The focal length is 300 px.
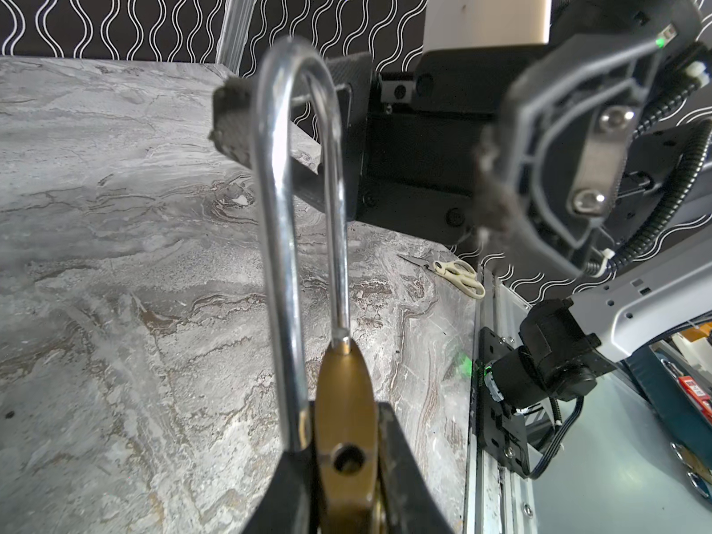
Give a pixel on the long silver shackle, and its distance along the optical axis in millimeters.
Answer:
(277, 207), 52 millimeters

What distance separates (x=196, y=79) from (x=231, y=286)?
44.2 cm

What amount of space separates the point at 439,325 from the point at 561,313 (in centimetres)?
16.1

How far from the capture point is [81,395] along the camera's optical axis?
0.687ft

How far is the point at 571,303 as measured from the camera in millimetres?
354

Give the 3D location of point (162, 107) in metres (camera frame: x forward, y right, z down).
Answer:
(0.441, -0.297, -0.229)

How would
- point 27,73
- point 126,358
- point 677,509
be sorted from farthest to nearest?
point 677,509 > point 27,73 > point 126,358

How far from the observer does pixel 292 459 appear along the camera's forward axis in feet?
0.21

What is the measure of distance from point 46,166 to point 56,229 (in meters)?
0.08

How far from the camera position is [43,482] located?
7.08 inches

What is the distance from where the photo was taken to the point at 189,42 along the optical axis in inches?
22.80

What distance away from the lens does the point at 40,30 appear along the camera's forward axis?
38.4 centimetres

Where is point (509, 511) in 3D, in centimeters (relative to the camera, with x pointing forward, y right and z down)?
(33.5, 16.2, 24.2)

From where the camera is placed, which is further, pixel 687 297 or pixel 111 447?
pixel 687 297

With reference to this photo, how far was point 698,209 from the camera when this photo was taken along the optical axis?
0.697 ft

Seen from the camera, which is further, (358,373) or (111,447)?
(111,447)

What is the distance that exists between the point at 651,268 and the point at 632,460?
15.13 inches

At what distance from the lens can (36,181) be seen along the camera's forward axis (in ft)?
0.91
